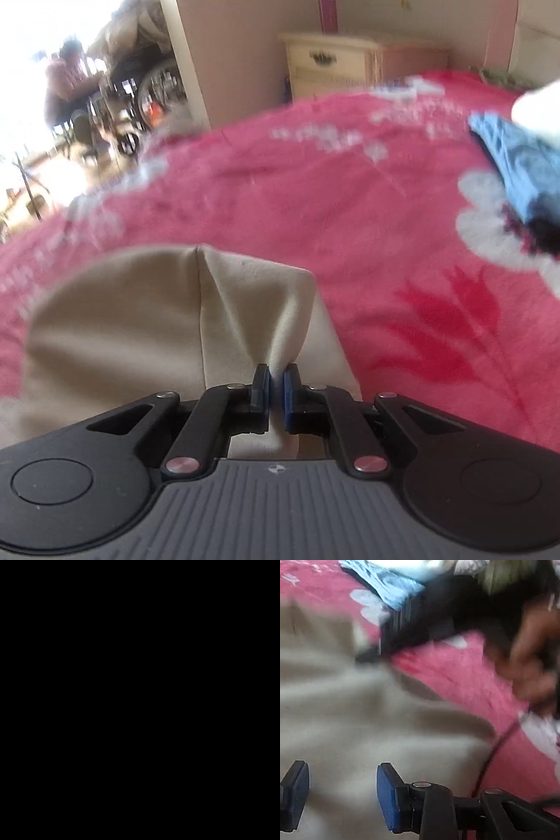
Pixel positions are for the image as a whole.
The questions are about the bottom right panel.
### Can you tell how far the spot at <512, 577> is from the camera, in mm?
196 millimeters

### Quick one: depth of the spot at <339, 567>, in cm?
71.8 centimeters

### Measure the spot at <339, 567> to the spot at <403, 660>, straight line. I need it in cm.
41.7 centimeters

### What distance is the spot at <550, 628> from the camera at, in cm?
20.1 centimeters

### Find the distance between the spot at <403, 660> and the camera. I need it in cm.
44.1 centimeters

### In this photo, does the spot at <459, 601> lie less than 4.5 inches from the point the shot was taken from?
Nope

